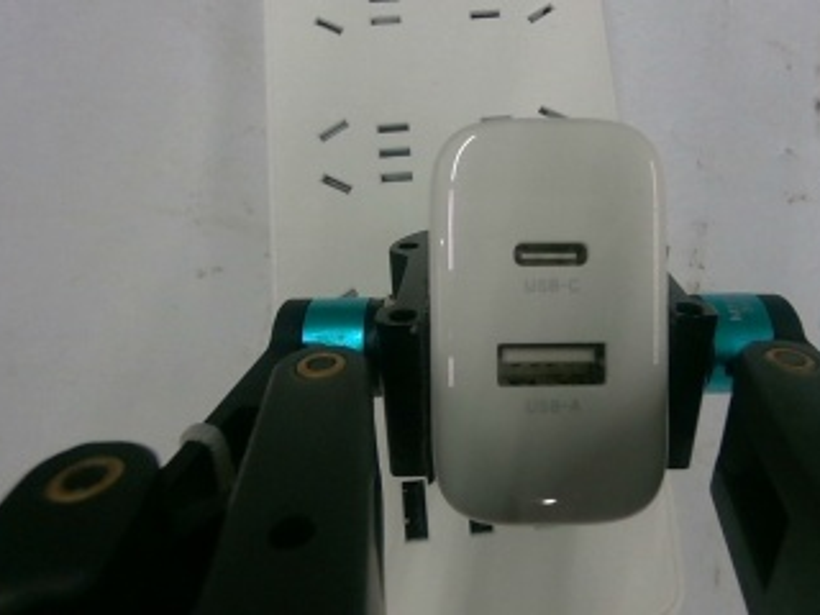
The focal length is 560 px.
In OpenGL-style texture coordinates with v = 0 at the bottom of the image, which has the greater v, the satin-smooth white plastic power strip located at column 393, row 70 or the white charger located at column 549, row 270?
Answer:
the satin-smooth white plastic power strip
In a copy of this image mirrored top-to-bottom, is the satin-smooth white plastic power strip located at column 393, row 70 to the left or right of the white charger located at column 549, row 270?
Answer:
left
Raising the minimum range of a depth filter until one of the white charger located at column 549, row 270 or the satin-smooth white plastic power strip located at column 393, row 70 is dropped, which goes first?
Answer:
the white charger
